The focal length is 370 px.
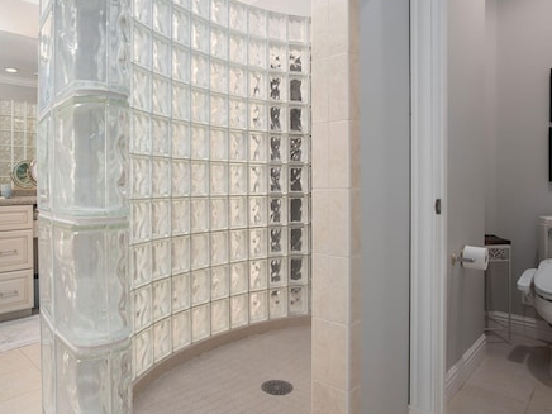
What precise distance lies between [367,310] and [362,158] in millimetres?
485

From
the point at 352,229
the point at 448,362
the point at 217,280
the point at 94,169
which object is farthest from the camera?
the point at 217,280

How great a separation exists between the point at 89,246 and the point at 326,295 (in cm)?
81

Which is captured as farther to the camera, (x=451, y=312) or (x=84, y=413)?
(x=451, y=312)

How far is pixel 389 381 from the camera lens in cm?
137

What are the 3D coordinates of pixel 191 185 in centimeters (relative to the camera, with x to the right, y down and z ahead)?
(-49, -13, 212)

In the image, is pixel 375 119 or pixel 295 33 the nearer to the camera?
pixel 375 119

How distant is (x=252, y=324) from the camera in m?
2.56

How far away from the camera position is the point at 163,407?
1.71m

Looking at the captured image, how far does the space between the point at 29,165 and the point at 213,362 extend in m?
2.74

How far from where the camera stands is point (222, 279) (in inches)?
93.3

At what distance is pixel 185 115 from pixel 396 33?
1.17 metres

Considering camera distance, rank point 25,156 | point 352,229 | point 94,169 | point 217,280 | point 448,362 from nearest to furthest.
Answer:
point 94,169, point 352,229, point 448,362, point 217,280, point 25,156

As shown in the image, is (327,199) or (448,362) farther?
(448,362)

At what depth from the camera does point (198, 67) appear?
212 centimetres

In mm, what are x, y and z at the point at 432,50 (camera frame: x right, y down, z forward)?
(577, -586, 1411)

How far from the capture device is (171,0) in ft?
6.17

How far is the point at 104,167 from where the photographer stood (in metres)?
0.50

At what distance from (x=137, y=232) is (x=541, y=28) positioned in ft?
9.30

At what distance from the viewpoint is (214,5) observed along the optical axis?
7.22ft

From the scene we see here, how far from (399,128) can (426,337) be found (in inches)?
30.9

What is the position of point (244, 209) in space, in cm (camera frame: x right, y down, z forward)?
(-21, 1, 249)

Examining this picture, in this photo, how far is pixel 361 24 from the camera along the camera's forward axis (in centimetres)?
115
